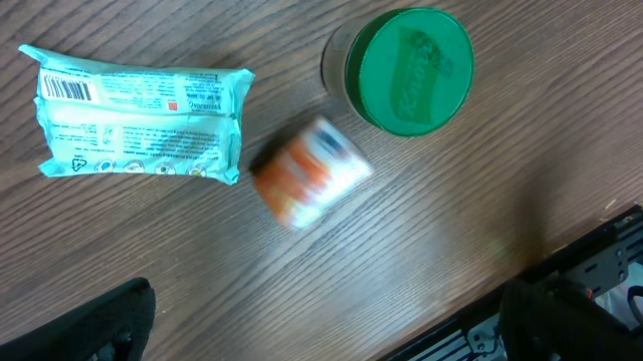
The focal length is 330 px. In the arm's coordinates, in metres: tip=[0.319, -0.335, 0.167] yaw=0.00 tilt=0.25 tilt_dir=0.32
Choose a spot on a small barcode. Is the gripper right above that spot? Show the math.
Small barcode: pixel (63, 88)
Where the gripper would land: (268, 143)
Error right in the image ~ -0.120 m
Error up in the image ~ 0.045 m
Image right, in the arm's axes = (cos(yaw), sin(yaw)) = (cos(0.00), sin(0.00)) = (1.000, 0.000)
Image up, in the arm's axes = (-sin(yaw), cos(yaw)) = (0.000, 1.000)
Move = error right * image right + error up * image up = -0.120 * (1.000, 0.000) + 0.045 * (0.000, 1.000) = (-0.120, 0.045) m
New position = tip + move = (0.319, -0.335) + (-0.120, 0.045) = (0.199, -0.290) m
Length of the move = sqrt((-0.120)**2 + 0.045**2) = 0.128 m
Lined up (within 0.02 m)? 0.128 >= 0.02, so no
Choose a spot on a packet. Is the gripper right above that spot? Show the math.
Packet: pixel (135, 119)
Where the gripper would land: (268, 143)
Error right in the image ~ -0.085 m
Error up in the image ~ 0.025 m
Image right, in the arm's axes = (cos(yaw), sin(yaw)) = (cos(0.00), sin(0.00)) = (1.000, 0.000)
Image up, in the arm's axes = (-sin(yaw), cos(yaw)) = (0.000, 1.000)
Move = error right * image right + error up * image up = -0.085 * (1.000, 0.000) + 0.025 * (0.000, 1.000) = (-0.085, 0.025) m
New position = tip + move = (0.319, -0.335) + (-0.085, 0.025) = (0.234, -0.310) m
Length of the move = sqrt((-0.085)**2 + 0.025**2) = 0.089 m
Lined up (within 0.02 m)? 0.089 >= 0.02, so no
